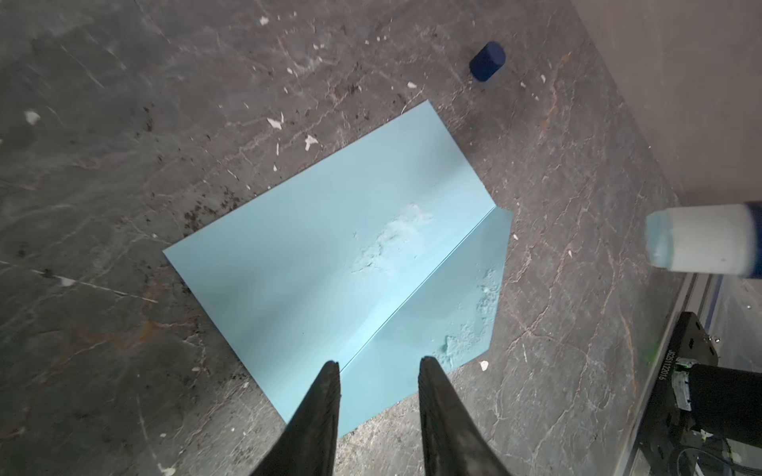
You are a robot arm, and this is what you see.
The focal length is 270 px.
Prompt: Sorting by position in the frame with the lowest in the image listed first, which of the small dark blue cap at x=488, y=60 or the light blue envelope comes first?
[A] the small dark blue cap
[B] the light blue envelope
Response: [B]

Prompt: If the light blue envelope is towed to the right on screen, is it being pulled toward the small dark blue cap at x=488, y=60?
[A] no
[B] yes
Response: [B]

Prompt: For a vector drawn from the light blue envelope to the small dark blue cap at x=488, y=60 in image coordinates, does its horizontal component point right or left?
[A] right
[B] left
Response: [A]

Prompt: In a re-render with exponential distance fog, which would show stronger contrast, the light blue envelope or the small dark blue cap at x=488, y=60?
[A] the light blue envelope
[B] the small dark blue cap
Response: [A]

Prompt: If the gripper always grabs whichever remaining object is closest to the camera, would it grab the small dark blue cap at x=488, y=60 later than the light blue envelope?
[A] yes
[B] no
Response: [A]

